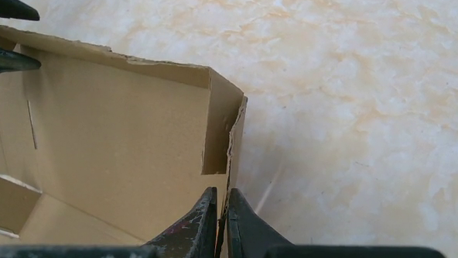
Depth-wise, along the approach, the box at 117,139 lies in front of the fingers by 11.2 centimeters.
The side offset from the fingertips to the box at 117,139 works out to 9.7 centimeters to the left.
